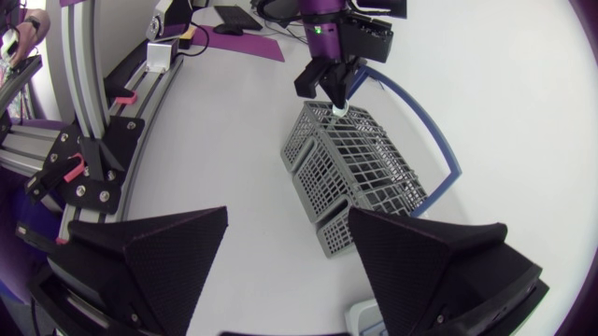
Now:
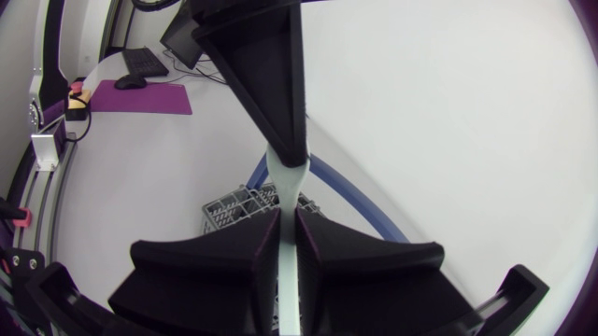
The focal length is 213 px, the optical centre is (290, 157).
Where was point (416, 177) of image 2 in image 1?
[468, 159]
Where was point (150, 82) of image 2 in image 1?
[246, 33]
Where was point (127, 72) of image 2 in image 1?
[222, 22]
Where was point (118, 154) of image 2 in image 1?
[220, 76]
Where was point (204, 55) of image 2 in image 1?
[291, 21]
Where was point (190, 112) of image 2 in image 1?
[282, 60]
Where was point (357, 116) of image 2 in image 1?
[426, 94]
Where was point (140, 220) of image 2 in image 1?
[237, 120]
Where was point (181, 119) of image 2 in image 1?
[275, 63]
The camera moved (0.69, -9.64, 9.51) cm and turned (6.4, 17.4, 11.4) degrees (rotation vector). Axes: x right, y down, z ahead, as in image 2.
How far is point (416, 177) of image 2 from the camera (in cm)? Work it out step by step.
Match in image 1: (468, 159)
Lens distortion: too large to triangulate
Depth by eye ≈ 62.1 cm
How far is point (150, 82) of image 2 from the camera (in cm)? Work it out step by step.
Match in image 1: (246, 33)
Lens distortion: too large to triangulate
Depth by eye ≈ 63.8 cm
